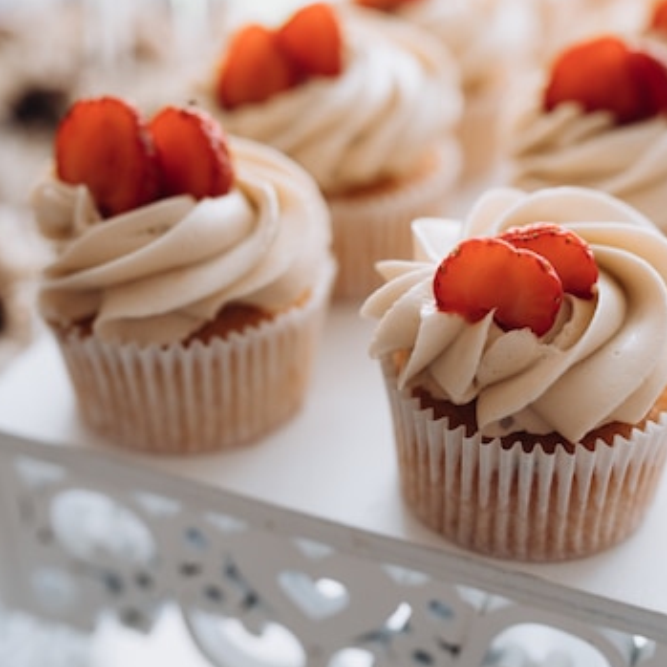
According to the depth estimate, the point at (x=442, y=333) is 41.7 cm from the camera.
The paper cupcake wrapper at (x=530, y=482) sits 42.7 cm from the camera.
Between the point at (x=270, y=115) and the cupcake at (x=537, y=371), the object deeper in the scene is the point at (x=270, y=115).
